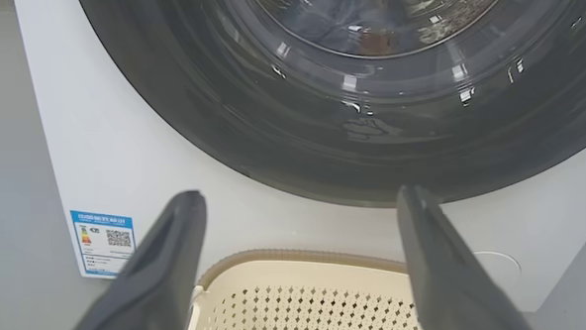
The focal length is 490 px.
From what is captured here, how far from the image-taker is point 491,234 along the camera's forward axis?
20.89 inches

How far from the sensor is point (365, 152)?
0.427 m

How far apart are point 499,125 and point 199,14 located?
0.868ft

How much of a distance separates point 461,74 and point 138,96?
0.290m

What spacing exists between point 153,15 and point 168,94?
0.216 feet

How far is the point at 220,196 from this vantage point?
1.666 feet

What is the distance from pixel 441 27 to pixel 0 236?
0.593 metres

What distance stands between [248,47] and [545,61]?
246 millimetres

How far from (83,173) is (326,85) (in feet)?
0.853

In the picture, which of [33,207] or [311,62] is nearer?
[311,62]

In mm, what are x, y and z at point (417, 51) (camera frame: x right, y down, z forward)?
(114, -103, 430)

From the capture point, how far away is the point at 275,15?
1.355 feet

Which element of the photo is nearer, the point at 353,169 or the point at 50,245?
the point at 353,169

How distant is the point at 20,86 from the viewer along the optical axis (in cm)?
81.7

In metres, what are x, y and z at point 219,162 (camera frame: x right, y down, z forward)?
(-0.071, -0.003, 0.480)

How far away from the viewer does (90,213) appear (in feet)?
1.749

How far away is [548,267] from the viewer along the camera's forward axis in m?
0.566

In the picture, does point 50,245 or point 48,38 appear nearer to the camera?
point 48,38

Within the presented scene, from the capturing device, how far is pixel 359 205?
46.1 cm

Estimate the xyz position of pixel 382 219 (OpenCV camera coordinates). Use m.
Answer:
(0.096, 0.058, 0.522)

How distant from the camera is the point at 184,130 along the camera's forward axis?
41.8 cm
